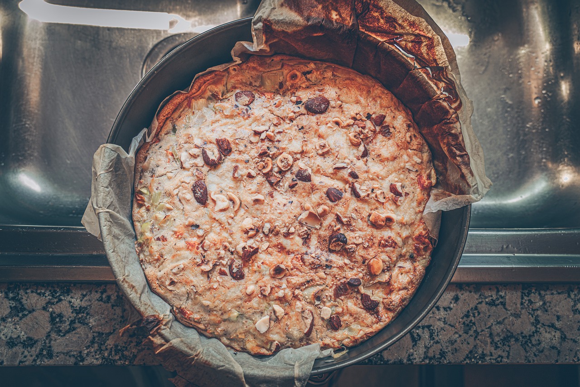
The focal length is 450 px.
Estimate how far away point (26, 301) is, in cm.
40.6
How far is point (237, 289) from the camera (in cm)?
35.1
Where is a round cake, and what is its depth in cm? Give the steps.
Position in the image: (283, 206)
Endpoints: (132, 206), (425, 204)
Span in pixels = √((425 - 132)² + (206 - 204)²) = 293 px
True span ≈ 23.3 cm
Distance from the camera = focal length × true span / span in pixels = 450 × 23.3 / 293 = 35.8 cm
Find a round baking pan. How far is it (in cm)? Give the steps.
Position in the image: (218, 55)
Endpoints: (160, 61), (430, 307)
Span in pixels = √((430 - 160)² + (307 - 61)²) = 365 px
True span ≈ 28.4 cm
Distance from the camera = focal length × true span / span in pixels = 450 × 28.4 / 365 = 35.0 cm
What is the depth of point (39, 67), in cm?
46.3
